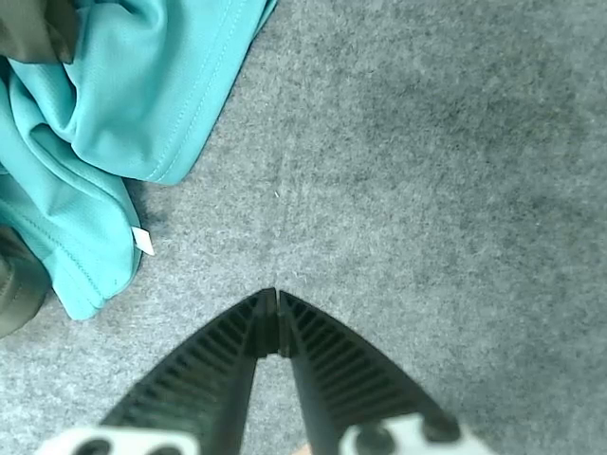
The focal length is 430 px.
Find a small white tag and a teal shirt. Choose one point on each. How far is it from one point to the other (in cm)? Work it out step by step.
Small white tag: pixel (142, 236), depth ≈ 21.6 cm
Teal shirt: pixel (131, 111), depth ≈ 19.2 cm
Gap across the image ≈ 5.6 cm
Depth gap = 21.6 - 19.2 = 2.4 cm
Straight-line distance = √(gap across the image² + depth gap²) = √(5.6² + 2.4²) = 6.1 cm
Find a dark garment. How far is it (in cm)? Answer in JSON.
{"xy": [39, 28], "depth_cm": 15.0}
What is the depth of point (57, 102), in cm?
17.4
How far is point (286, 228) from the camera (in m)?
0.225
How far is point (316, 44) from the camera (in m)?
0.203
